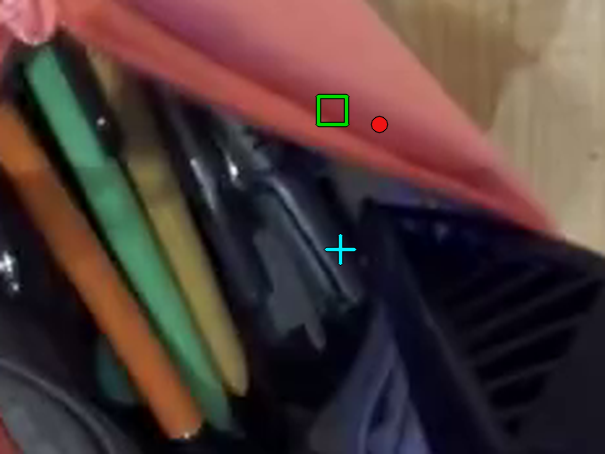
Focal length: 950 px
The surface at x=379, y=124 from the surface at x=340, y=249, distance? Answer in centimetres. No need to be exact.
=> 6 cm
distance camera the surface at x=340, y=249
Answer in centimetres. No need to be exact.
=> 23 cm
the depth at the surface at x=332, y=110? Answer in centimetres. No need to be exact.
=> 18 cm
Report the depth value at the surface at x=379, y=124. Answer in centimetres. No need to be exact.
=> 18 cm
